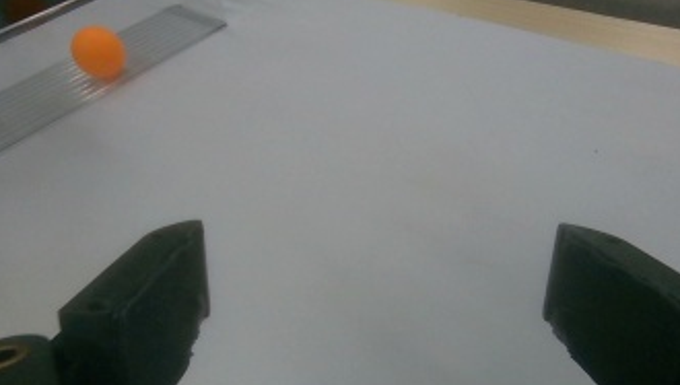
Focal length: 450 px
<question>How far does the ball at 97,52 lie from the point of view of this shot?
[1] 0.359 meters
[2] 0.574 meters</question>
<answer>[1] 0.359 meters</answer>
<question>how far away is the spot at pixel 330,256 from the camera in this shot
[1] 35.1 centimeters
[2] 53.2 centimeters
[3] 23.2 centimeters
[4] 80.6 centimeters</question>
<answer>[3] 23.2 centimeters</answer>
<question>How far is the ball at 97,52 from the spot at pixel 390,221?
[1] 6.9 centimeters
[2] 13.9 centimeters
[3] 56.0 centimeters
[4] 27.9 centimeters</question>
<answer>[4] 27.9 centimeters</answer>
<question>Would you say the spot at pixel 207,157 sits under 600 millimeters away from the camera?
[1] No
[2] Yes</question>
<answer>[2] Yes</answer>
